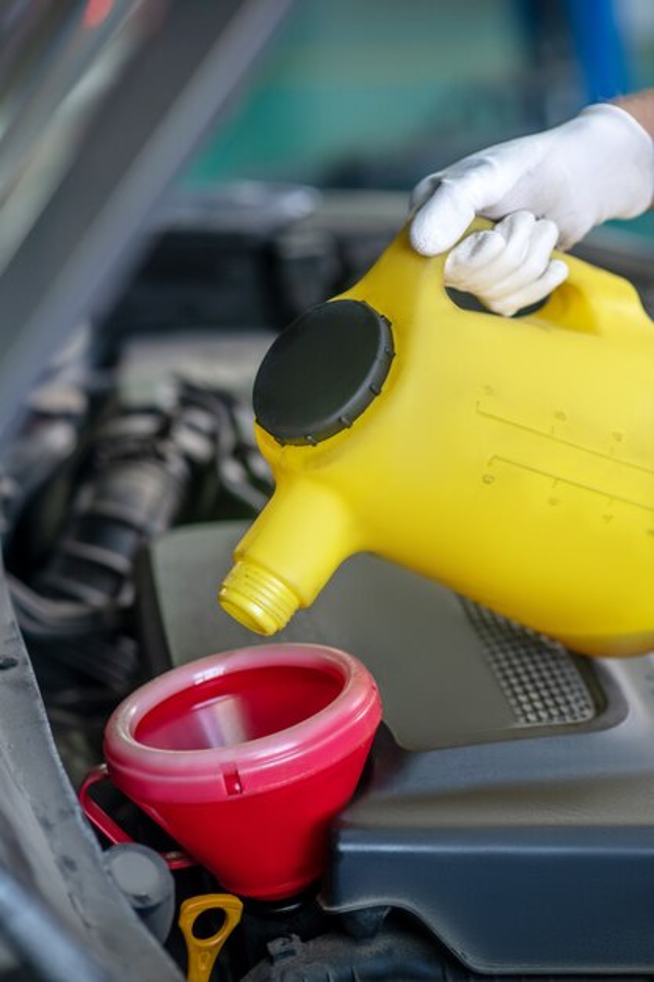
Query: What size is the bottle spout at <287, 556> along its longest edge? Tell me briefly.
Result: Approximately 88 mm.
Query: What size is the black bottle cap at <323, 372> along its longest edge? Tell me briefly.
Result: Approximately 89 mm.
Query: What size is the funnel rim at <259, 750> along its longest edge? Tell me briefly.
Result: Approximately 146 mm.
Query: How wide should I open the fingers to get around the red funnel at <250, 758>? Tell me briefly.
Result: Looks like 139 mm.
